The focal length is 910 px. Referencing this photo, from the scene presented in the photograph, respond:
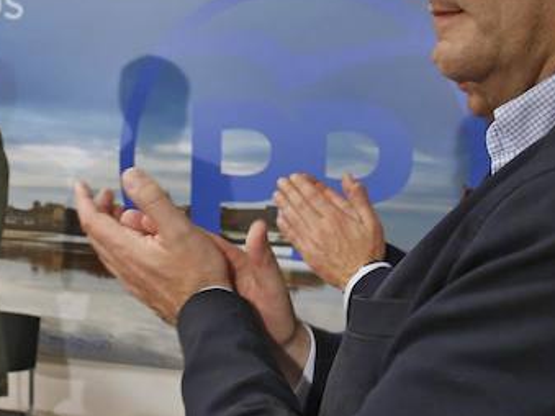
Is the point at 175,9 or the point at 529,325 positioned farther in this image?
the point at 175,9

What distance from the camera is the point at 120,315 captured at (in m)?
3.53

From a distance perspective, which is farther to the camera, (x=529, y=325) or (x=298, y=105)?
(x=298, y=105)

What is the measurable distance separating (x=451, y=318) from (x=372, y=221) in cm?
46

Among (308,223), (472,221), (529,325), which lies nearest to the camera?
(529,325)

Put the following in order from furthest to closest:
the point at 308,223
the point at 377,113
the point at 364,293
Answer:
the point at 377,113
the point at 308,223
the point at 364,293

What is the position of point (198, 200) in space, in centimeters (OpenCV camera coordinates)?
(-29, -3, 342)

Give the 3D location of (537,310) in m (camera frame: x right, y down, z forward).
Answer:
(0.16, 0.06, 0.55)

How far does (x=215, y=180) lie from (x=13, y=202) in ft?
2.77

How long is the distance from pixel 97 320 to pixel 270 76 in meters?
1.15

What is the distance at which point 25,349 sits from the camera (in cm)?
332

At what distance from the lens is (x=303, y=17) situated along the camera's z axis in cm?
327

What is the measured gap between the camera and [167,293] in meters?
0.90

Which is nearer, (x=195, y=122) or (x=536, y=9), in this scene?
(x=536, y=9)

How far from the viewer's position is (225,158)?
11.1ft

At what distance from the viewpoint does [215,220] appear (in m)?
3.41

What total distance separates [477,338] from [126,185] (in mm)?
462

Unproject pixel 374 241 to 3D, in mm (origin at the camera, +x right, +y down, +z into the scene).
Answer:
(110, 37, 1034)

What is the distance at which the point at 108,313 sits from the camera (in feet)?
11.6

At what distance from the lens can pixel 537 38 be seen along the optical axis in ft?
2.42

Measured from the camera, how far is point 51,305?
3615mm

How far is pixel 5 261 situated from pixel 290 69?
1368mm

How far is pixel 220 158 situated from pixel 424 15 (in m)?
0.92
